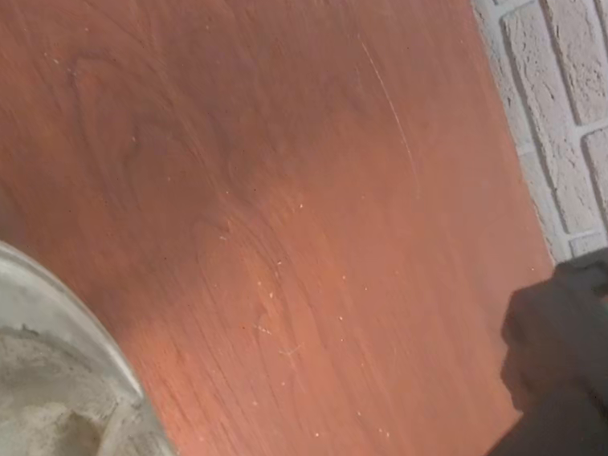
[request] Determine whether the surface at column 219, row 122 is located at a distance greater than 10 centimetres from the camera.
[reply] Yes.
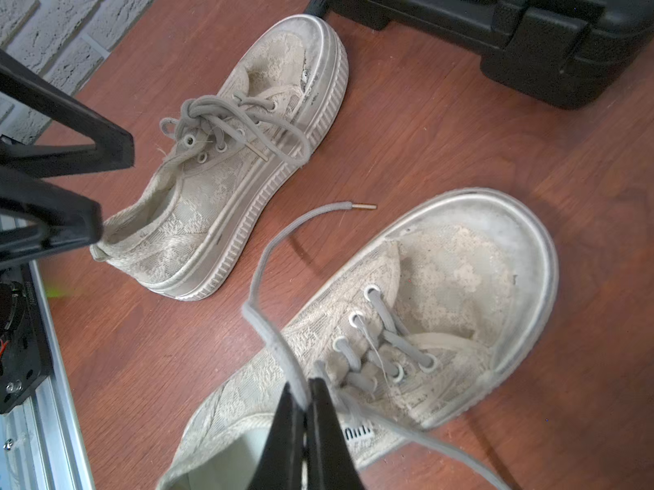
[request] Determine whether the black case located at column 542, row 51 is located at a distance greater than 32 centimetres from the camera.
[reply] No.
